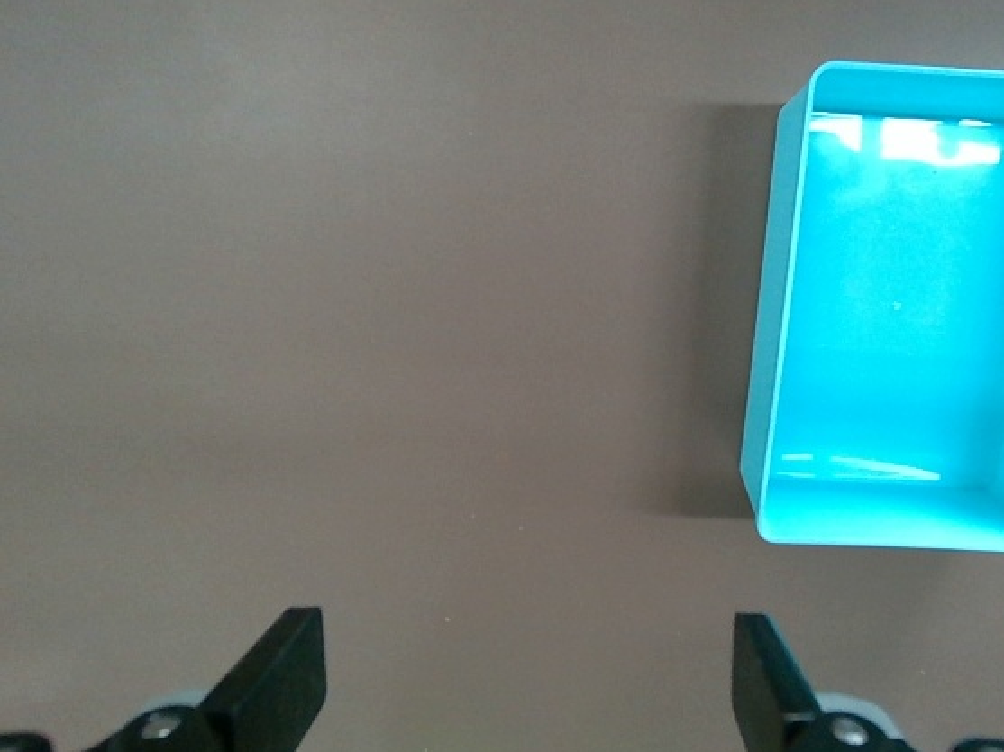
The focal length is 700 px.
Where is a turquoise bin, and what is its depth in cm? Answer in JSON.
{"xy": [959, 237], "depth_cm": 53.9}
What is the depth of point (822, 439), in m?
0.58
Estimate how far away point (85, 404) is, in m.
0.57
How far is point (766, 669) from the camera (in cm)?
12.2
